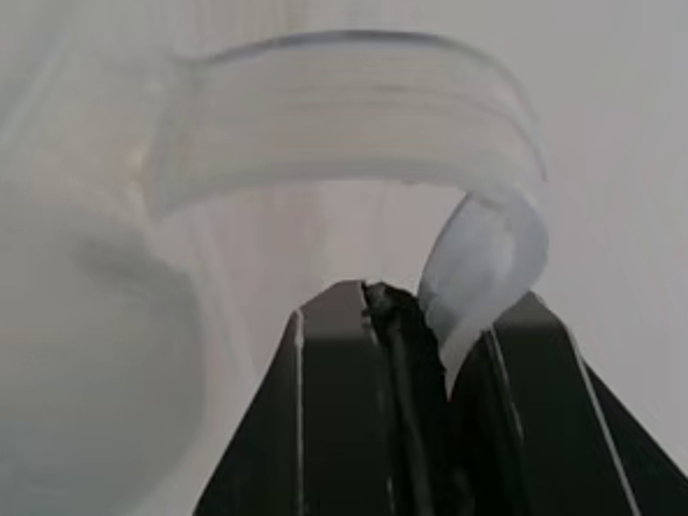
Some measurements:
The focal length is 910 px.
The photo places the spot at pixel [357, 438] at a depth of 61 mm.
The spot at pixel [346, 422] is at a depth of 62 mm.
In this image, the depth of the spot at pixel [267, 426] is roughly 62 mm.
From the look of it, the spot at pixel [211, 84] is 68 mm from the camera.
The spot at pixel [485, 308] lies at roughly 69 mm from the camera.
